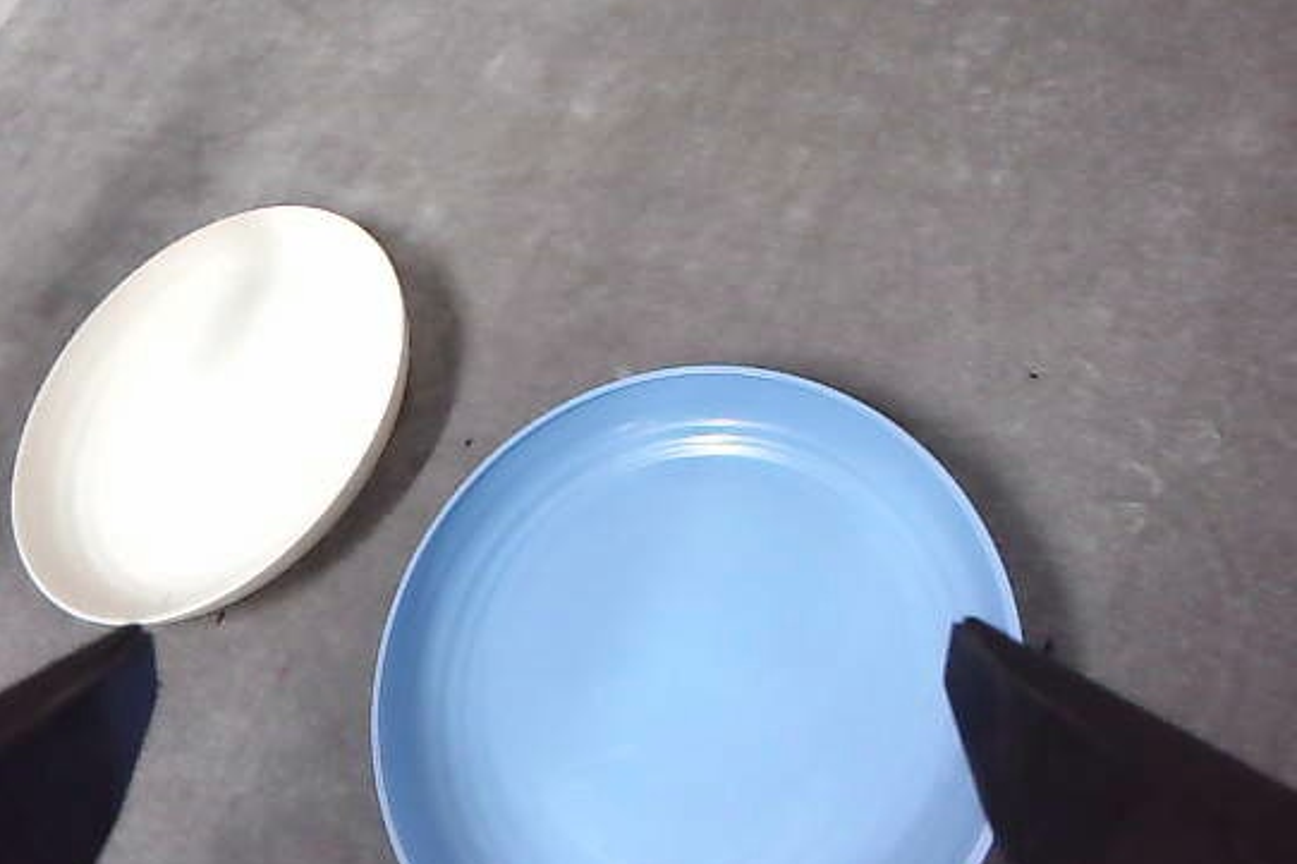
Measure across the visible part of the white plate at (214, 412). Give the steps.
Actual size ≈ 19.5 cm
Edges: (60, 607), (362, 229)
Size in the image = √((362 − 60)² + (607 − 229)²) = 484 px
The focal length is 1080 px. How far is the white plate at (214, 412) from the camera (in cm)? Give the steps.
Distance from the camera = focal length × actual size ÷ size in the image = 1080 × 19.5 ÷ 484 = 43.5 cm
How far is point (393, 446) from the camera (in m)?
0.435
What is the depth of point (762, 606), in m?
0.338
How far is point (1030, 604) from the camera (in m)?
0.311
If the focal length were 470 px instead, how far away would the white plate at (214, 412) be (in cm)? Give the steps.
Distance from the camera = focal length × actual size ÷ size in the image = 470 × 19.5 ÷ 484 = 18.9 cm
